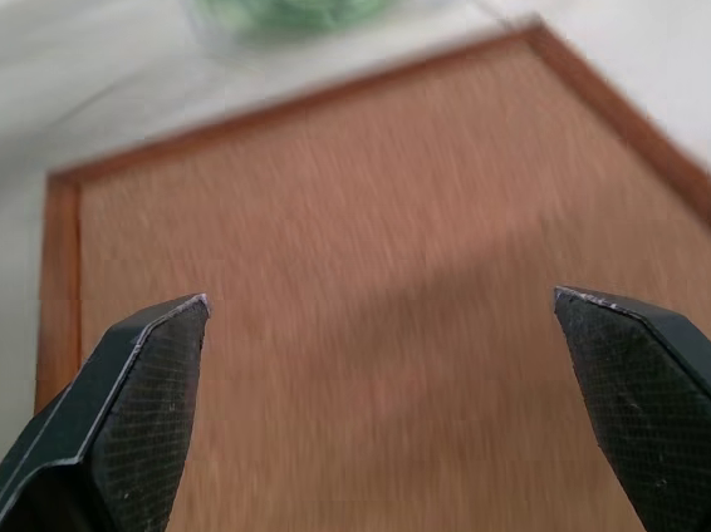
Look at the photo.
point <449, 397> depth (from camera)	173 mm.
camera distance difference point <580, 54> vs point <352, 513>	135 mm.
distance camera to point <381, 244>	216 mm.
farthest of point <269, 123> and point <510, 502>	Point <269, 123>.
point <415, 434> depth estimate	167 mm.
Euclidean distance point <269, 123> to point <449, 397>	176 mm.
